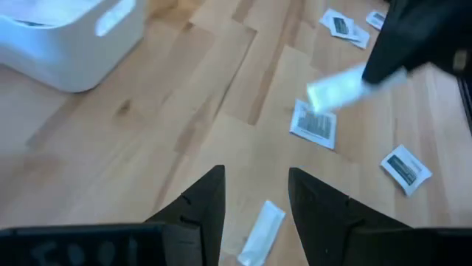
(1) Suppose someone pokes the printed packet @ <315, 125> so it slides right in the picture; does it go away from the centre or toward the centre of the frame?
A. toward the centre B. away from the centre
Solution: B.
(2) Would you be wrong to say the printed packet @ <315, 125> is in neither the centre nor the left of the picture?
A. no B. yes
Solution: A.
(3) After turning the picture upside down, would the strip end up nearer the top edge than the printed packet @ <315, 125>?
A. yes B. no
Solution: A.
